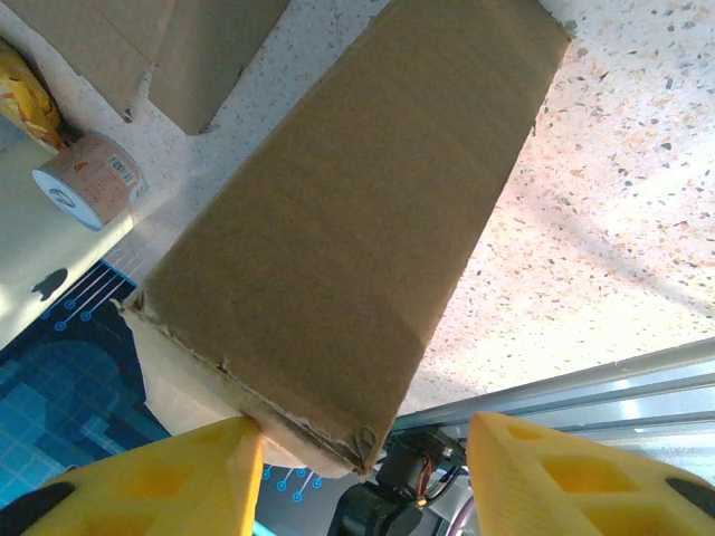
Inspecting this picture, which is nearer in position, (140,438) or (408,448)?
(408,448)

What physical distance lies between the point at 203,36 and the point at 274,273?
218mm

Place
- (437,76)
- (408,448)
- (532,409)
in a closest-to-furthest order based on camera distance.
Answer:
(437,76)
(532,409)
(408,448)

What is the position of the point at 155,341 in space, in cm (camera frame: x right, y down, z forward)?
(-3.5, 1.2, 7.4)

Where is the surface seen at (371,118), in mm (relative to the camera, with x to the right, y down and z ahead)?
(3, -35, 100)

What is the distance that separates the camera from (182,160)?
0.36 metres

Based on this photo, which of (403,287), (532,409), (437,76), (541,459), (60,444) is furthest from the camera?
(60,444)

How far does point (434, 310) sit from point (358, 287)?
18 mm

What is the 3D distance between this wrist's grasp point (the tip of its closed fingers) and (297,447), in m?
0.01

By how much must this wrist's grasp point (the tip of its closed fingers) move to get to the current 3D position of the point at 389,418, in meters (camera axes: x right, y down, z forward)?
(0.004, -0.007, -0.009)

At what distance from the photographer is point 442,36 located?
0.12 meters

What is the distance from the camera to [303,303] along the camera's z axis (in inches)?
3.23

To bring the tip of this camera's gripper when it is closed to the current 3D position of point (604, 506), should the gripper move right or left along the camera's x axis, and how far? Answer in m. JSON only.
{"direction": "right", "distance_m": 0.032}

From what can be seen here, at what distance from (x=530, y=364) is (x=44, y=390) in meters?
0.81

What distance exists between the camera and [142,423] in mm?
778

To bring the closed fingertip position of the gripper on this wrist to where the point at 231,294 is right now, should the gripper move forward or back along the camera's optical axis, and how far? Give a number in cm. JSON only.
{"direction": "back", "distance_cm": 1.7}

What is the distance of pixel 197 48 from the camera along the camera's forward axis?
25.0 centimetres

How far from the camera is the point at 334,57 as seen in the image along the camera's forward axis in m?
0.21

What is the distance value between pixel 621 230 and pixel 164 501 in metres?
0.21

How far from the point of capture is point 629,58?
0.15 meters

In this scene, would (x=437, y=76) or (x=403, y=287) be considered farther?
(x=437, y=76)

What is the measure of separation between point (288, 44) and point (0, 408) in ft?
2.72

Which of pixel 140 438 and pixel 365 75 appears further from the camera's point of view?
pixel 140 438

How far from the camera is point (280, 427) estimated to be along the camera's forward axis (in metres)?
0.08

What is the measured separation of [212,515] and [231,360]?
0.02 metres

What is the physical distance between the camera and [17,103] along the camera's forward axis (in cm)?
36.6

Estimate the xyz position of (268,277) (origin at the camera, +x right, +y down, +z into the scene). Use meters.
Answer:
(-0.017, 0.001, 0.080)
